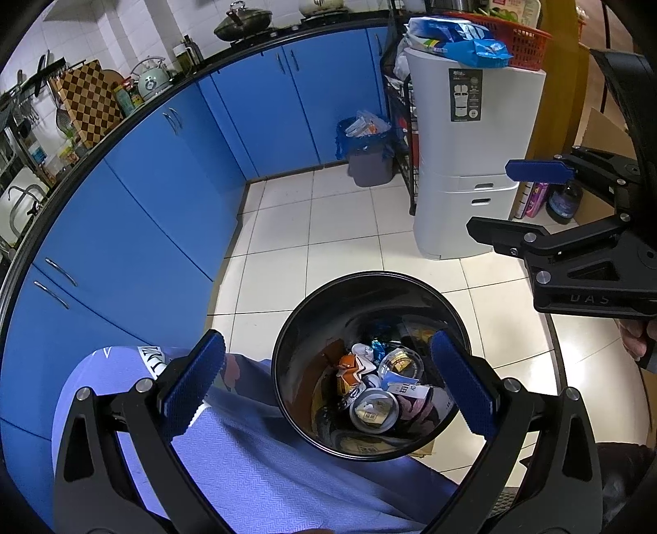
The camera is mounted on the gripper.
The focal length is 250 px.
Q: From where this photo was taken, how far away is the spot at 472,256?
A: 84.0 cm
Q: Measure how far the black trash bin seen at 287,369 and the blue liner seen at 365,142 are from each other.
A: 94.9 cm
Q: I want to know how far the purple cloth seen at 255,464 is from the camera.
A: 14.8 cm
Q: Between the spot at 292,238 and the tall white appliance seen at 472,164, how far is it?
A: 78.2 cm
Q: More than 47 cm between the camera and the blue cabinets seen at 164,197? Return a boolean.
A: true
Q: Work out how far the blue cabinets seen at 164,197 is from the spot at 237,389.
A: 69.3 cm
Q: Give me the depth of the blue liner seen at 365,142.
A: 96.3 cm
